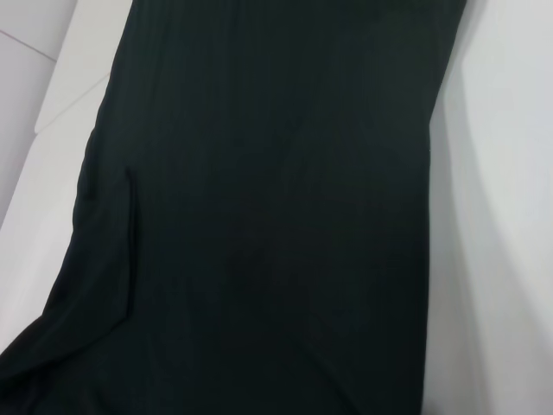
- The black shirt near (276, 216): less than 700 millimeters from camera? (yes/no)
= yes
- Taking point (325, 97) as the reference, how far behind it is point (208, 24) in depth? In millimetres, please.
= 172
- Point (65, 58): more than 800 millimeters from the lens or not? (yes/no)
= yes
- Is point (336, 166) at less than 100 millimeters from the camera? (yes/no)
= no
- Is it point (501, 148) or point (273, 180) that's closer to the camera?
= point (501, 148)
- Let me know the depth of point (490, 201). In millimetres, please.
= 253
